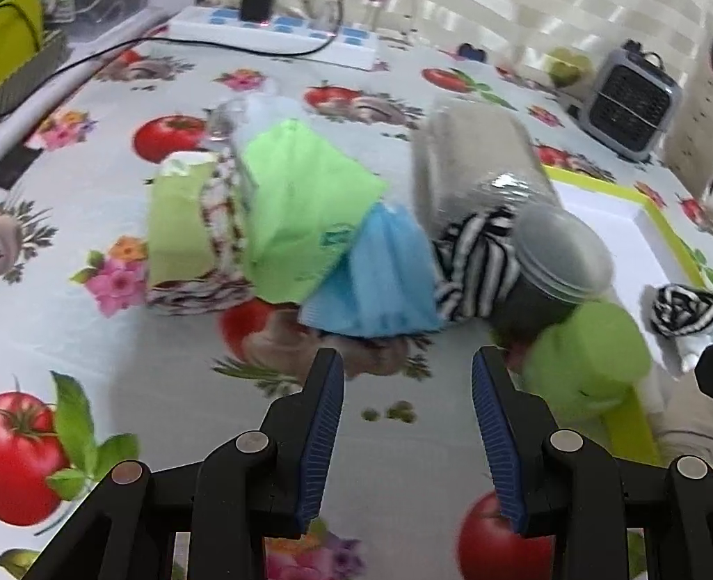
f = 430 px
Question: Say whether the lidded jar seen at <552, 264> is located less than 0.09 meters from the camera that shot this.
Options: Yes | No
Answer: No

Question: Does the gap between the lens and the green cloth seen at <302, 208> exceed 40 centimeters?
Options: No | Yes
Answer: No

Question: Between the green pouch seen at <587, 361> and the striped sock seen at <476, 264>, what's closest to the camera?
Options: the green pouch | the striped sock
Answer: the green pouch

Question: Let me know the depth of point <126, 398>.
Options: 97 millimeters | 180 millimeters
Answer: 180 millimeters

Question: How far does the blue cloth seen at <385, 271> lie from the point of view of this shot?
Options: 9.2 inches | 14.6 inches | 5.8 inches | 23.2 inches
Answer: 9.2 inches

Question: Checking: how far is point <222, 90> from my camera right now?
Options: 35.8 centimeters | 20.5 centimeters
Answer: 35.8 centimeters

